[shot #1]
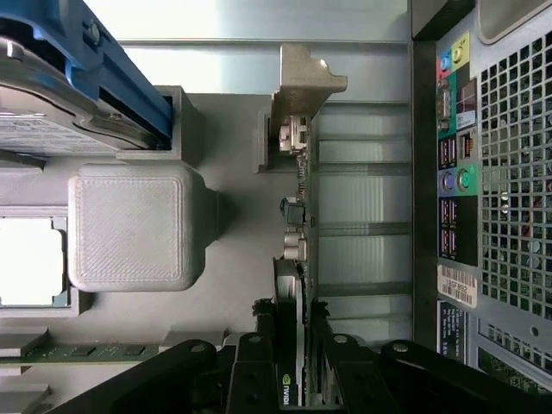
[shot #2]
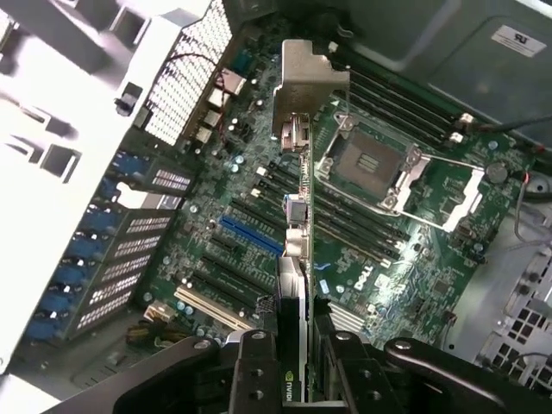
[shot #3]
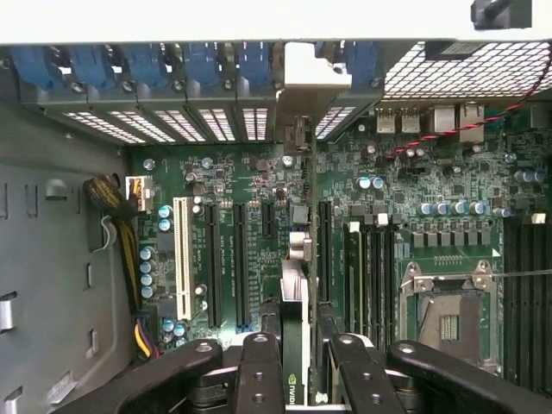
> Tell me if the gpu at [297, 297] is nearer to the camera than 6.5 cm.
no
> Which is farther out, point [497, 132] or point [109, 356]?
point [497, 132]
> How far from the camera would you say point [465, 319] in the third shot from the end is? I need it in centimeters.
21.0
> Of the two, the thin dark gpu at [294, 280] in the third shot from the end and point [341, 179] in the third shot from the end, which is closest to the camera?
thin dark gpu at [294, 280] in the third shot from the end
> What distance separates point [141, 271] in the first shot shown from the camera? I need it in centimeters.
7.3
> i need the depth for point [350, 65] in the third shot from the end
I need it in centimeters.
21.8
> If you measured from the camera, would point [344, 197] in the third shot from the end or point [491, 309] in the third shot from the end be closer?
point [491, 309] in the third shot from the end
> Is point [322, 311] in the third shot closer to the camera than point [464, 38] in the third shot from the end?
yes
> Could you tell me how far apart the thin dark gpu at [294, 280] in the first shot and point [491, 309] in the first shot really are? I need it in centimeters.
10.0
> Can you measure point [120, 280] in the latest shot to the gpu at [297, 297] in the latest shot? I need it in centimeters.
15.0
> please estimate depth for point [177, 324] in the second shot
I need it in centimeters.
33.7
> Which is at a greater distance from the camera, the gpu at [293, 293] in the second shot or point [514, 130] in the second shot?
point [514, 130] in the second shot
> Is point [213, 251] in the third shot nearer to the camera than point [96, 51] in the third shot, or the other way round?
point [96, 51] in the third shot
